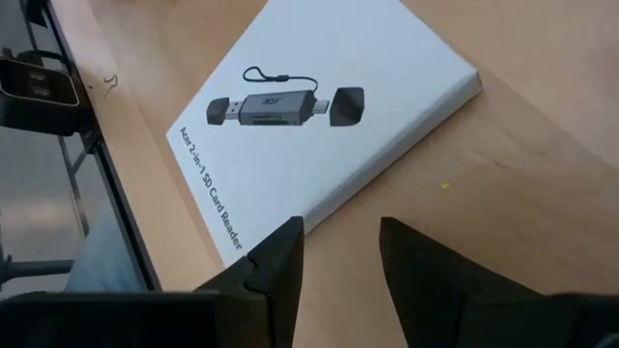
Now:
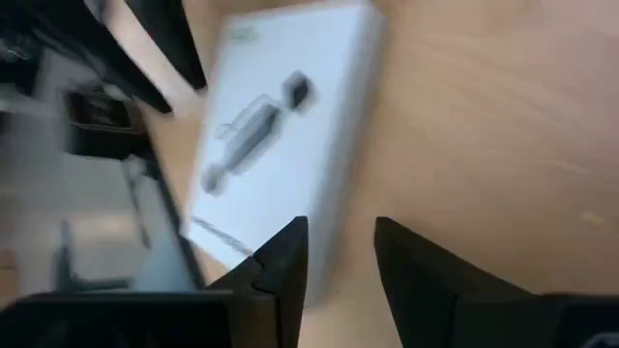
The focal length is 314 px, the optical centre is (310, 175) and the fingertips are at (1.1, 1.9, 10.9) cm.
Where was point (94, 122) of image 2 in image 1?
[30, 95]
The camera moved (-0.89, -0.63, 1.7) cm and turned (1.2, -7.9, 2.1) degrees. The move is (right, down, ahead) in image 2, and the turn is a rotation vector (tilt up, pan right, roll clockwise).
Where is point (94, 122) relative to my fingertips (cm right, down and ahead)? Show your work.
Same point in image 1: (30, 95)
Lens distortion: small
Corrected for the turn = (30, 95) rotated by (-1.2, 7.9, -2.1) degrees = (98, 118)
Disparity in x = 98 - 94 = 4 px, too small to triangulate
Estimated depth ~ 21.1 cm
Right of the camera ~ -14.7 cm
Down from the camera ~ -3.6 cm
Offset = (right, down, depth) - fingertips = (-14.7, -3.6, 21.1) - (1.1, 1.9, 10.9) = (-15.8, -5.5, 10.2) cm
Between the fingers? no
